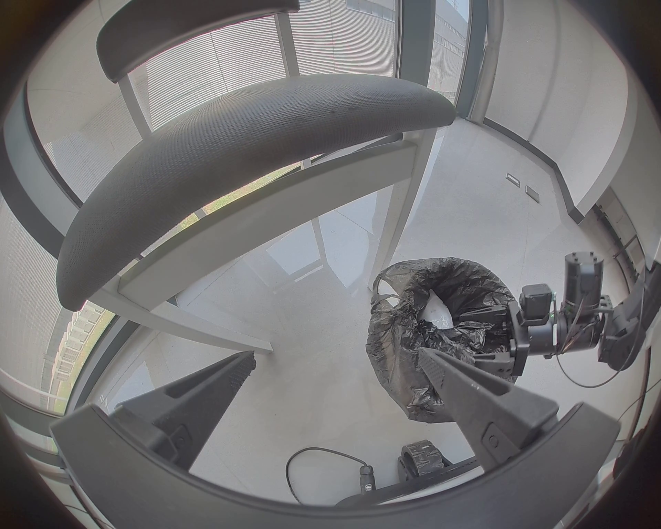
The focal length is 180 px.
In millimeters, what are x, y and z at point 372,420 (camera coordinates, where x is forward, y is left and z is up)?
(333, -100, -365)

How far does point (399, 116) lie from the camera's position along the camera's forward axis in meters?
0.10

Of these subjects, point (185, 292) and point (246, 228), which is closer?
point (246, 228)

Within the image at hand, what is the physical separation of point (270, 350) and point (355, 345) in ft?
0.70

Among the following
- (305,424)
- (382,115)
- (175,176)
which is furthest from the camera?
(305,424)

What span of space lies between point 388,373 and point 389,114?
10.35 inches

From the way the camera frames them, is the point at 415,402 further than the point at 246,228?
Yes

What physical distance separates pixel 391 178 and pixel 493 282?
0.808 ft

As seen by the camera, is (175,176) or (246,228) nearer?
(175,176)

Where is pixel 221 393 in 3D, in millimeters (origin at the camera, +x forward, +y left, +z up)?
(60, 48, -56)

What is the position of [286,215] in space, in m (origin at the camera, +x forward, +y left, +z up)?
(0.145, 0.036, 0.042)

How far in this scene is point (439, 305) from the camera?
0.904 ft

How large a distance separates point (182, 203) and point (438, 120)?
0.19 meters

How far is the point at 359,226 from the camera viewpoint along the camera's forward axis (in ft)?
2.02

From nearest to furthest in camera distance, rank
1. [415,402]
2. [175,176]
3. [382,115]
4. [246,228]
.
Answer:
1. [175,176]
2. [382,115]
3. [246,228]
4. [415,402]

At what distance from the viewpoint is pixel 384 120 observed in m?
0.09

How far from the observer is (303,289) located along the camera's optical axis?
506 millimetres

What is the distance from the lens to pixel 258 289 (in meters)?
0.51

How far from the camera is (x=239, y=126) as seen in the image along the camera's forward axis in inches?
2.81

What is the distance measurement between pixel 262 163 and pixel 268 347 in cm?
42.8

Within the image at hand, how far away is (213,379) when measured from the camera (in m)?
0.06

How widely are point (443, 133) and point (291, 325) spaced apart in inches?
66.74

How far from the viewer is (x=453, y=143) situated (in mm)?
979
